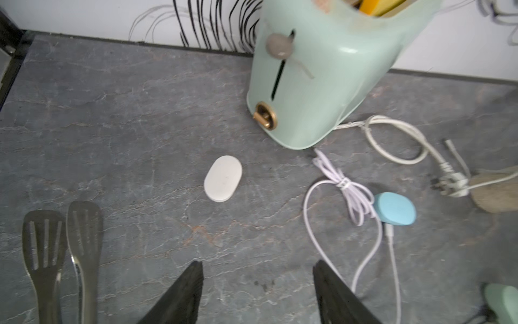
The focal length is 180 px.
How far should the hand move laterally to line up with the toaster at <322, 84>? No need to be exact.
right 0.06 metres
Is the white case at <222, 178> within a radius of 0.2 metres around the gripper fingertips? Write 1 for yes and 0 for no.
1
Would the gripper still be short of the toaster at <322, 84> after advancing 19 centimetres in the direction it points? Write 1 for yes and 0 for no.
0
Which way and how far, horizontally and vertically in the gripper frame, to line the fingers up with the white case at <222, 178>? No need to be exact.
left 0.05 metres and down 0.04 metres
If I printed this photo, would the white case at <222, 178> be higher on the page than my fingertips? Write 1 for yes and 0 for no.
1
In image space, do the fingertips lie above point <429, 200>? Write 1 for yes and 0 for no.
0
